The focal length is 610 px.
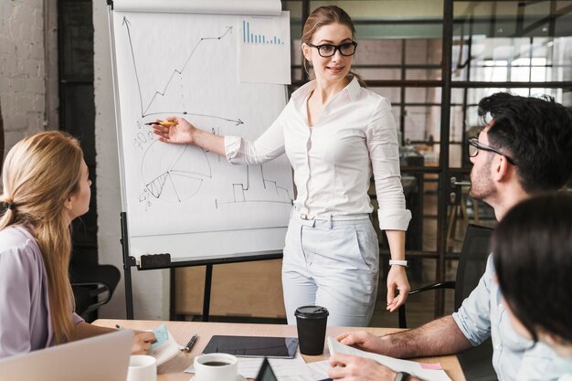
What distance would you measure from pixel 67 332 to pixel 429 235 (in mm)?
2339

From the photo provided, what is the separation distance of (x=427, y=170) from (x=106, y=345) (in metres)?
2.57

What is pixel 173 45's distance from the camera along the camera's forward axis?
7.28 ft

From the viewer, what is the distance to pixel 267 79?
2.30 metres

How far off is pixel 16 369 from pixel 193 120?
1.46 metres

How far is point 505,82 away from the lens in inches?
126

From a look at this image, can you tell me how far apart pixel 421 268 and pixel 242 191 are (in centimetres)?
149

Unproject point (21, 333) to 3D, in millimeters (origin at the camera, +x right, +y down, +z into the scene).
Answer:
(-532, 287, 1222)

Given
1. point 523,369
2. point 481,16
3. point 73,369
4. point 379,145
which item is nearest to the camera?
point 73,369

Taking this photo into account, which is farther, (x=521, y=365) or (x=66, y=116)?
(x=66, y=116)

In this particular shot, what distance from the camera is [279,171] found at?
2.31 metres

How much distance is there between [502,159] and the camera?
1390 millimetres

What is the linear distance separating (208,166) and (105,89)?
115 cm

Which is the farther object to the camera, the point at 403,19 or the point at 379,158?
the point at 403,19

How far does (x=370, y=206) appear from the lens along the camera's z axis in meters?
1.96

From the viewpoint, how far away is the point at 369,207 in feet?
6.39

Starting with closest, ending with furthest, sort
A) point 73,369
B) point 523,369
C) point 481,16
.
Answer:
1. point 73,369
2. point 523,369
3. point 481,16

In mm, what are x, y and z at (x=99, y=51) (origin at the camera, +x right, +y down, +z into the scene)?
(-944, -702, 3070)

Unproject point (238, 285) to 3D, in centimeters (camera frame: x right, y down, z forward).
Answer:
(-27, 53, 340)

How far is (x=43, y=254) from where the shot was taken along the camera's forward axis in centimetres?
131

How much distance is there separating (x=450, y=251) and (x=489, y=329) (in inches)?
72.5

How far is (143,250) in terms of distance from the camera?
216 centimetres
